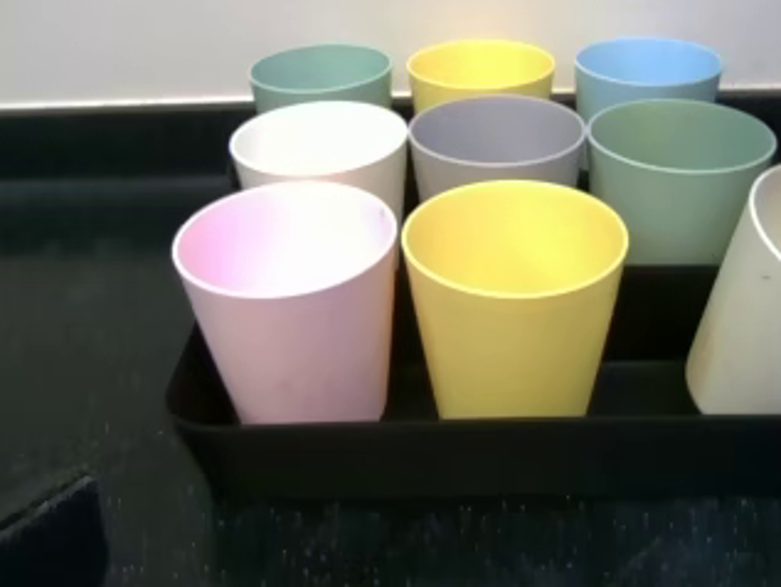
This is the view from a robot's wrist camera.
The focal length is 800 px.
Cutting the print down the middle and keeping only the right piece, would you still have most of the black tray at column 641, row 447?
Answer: yes
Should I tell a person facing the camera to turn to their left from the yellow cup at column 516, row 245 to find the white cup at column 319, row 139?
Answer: no
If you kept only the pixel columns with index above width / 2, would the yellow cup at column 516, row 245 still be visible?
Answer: yes
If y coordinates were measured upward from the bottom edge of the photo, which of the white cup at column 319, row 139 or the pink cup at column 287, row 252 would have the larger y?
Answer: the white cup
